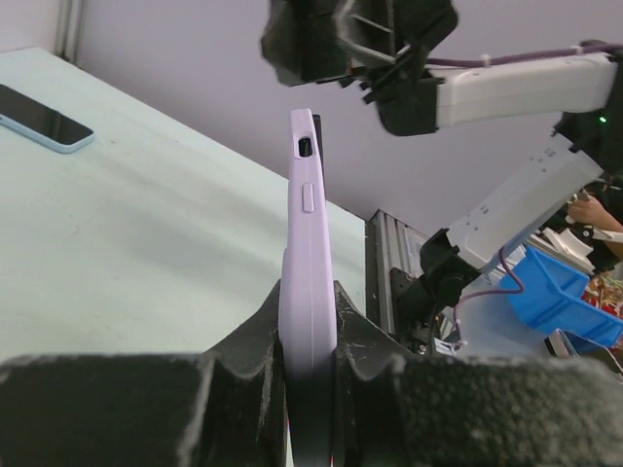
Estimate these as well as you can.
- Which is closest to the camera between the blue bin at [565, 302] and the case at [306, 224]?
a) the case
b) the blue bin
- a) the case
- Which is closest to the camera between pixel [574, 23] and pixel [180, 115]?
a) pixel [574, 23]
b) pixel [180, 115]
- a) pixel [574, 23]
- Which is closest to the camera between pixel [29, 203] and pixel [414, 203]?
a) pixel [29, 203]
b) pixel [414, 203]
- a) pixel [29, 203]
- Which is closest to the camera between pixel [222, 162] and pixel [323, 403]?
a) pixel [222, 162]
b) pixel [323, 403]
- b) pixel [323, 403]
- Determine the distance from the blue bin at [565, 302] to the case at [306, 224].
a) 55.7 inches
b) 32.5 inches
- b) 32.5 inches
- Estimate the distance from the camera to pixel [346, 338].
a) 3.6 inches
b) 6.8 inches
- a) 3.6 inches
